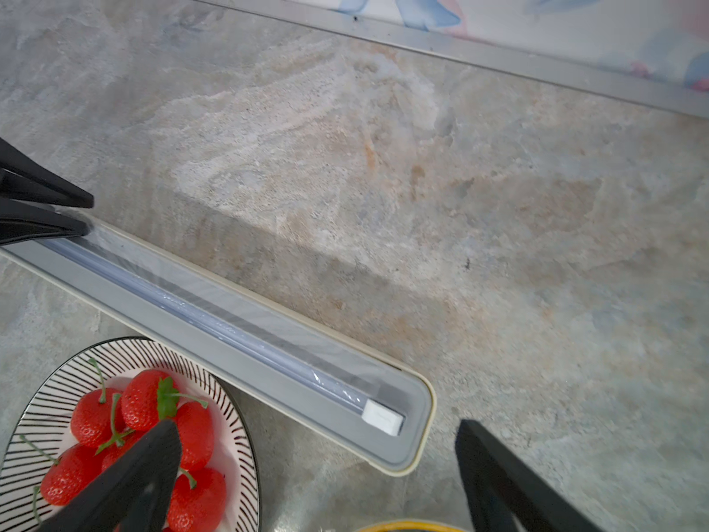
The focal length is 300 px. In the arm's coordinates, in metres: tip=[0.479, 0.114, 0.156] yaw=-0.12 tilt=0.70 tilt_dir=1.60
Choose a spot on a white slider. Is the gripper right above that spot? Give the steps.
White slider: pixel (383, 416)
Spot straight below the gripper: (342, 393)
Error right in the image ≈ 0.023 m
Error up in the image ≈ -0.009 m
Image right, in the arm's axes = (cos(yaw), sin(yaw)) = (cos(-0.12), sin(-0.12)) = (0.993, -0.120)
Image up, in the arm's axes = (-sin(yaw), cos(yaw)) = (0.120, 0.993)
Move = error right × image right + error up × image up = 0.023 × (0.993, -0.120) + (-0.009) × (0.120, 0.993) = (0.022, -0.012) m
New position = tip + move = (0.479, 0.114) + (0.022, -0.012) = (0.501, 0.102) m
Length of the move = √(0.022² + (-0.012)²) = 0.025 m
Lined up (within 0.02 m)? 0.025 ≥ 0.02, so no
